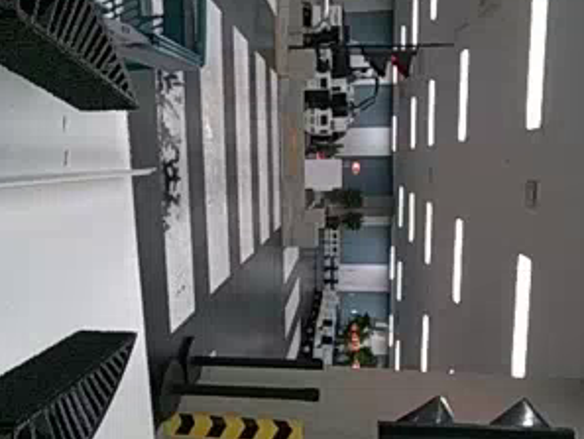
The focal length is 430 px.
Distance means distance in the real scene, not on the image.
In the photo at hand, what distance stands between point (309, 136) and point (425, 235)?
3.296 meters

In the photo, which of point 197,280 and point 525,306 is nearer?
point 197,280

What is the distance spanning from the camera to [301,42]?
642.1cm

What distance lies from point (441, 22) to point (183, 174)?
6330 mm

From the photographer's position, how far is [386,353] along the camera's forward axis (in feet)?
42.392

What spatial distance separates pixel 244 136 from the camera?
4.284 metres

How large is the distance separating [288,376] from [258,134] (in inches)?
112.02

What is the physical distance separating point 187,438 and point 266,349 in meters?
3.013

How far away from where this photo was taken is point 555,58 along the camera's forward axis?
3.411 m

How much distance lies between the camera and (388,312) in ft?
43.507

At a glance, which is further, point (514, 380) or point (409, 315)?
point (409, 315)

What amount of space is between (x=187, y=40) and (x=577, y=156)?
3450mm

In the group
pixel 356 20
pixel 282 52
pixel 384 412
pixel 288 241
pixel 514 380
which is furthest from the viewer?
pixel 356 20

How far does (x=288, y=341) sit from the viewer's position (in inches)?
290.53

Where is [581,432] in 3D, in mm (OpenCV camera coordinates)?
(1555, 1146, 2280)

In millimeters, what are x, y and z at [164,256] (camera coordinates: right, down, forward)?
(-732, 215, 2437)

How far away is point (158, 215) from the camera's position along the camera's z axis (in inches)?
92.92

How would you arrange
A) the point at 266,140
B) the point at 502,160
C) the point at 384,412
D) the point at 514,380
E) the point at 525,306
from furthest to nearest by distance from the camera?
the point at 266,140, the point at 502,160, the point at 525,306, the point at 514,380, the point at 384,412

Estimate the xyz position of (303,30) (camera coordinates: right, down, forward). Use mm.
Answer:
(175, -2818, 6348)

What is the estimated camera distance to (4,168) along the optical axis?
1.240 feet

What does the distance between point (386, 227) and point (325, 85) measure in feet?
18.857

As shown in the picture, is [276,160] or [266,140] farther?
[276,160]

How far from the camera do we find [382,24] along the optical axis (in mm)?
12535
